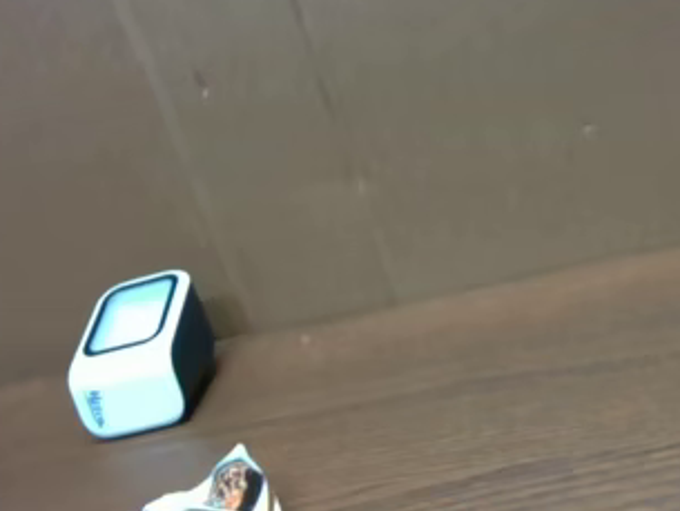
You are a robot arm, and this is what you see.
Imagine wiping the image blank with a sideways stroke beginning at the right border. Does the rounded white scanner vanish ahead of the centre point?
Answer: no
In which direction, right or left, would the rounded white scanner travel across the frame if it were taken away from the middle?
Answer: left
